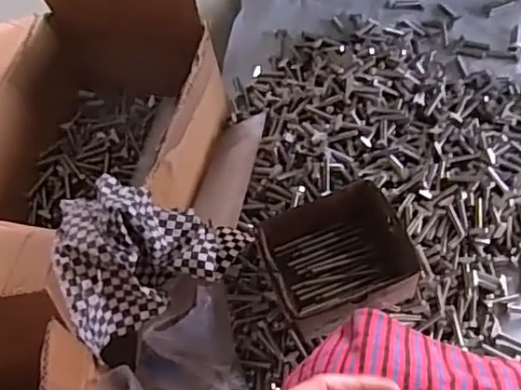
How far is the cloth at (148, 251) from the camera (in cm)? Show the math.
Edges: (81, 339), (246, 231)
True span ≈ 22.4 cm
Span in the image = √((246 - 81)² + (339 - 231)²) = 197 px
Focal length ≈ 580 px
Distance = focal length · true span / span in the image = 580 · 22.4 / 197 = 65.9 cm
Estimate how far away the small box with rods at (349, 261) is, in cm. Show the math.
Edges: (274, 285), (405, 229)
True span ≈ 16.6 cm
Span in the image = √((405 - 274)² + (285 - 229)²) = 142 px
Distance = focal length · true span / span in the image = 580 · 16.6 / 142 = 67.8 cm
